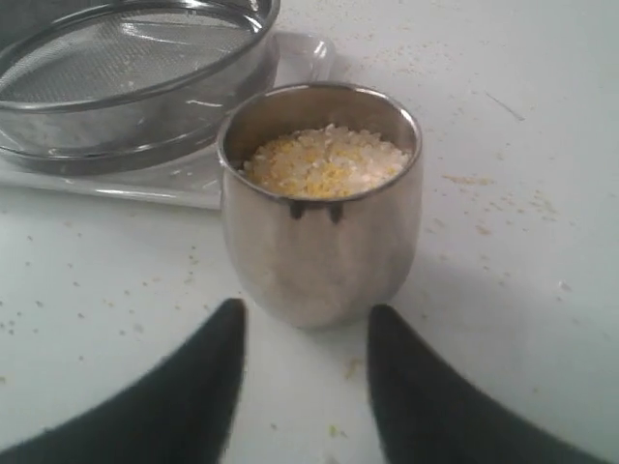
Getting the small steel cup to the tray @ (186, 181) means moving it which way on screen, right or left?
left

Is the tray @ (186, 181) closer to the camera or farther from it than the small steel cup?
farther

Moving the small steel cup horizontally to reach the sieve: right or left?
left

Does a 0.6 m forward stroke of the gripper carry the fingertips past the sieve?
yes

